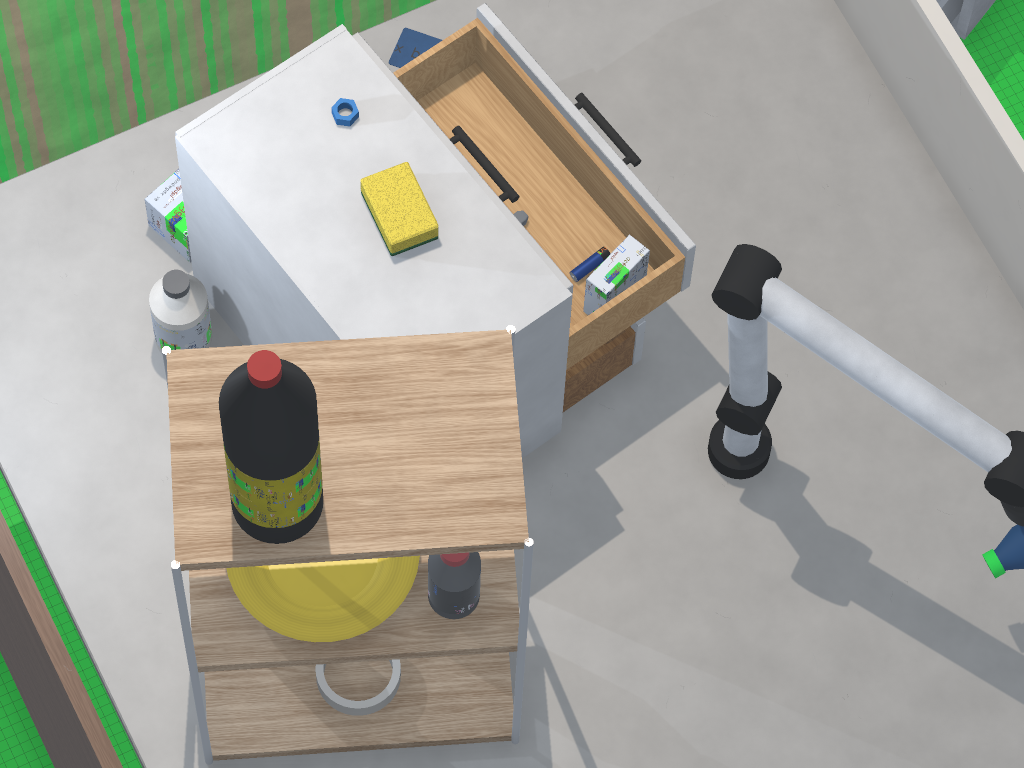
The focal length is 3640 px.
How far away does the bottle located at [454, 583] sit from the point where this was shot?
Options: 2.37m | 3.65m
3.65m
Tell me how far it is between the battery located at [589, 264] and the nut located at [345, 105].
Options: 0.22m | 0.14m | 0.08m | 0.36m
0.36m
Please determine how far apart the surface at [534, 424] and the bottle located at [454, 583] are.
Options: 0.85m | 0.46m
0.46m
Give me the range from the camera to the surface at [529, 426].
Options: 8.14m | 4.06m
4.06m
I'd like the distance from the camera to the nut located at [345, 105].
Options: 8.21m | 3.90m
3.90m
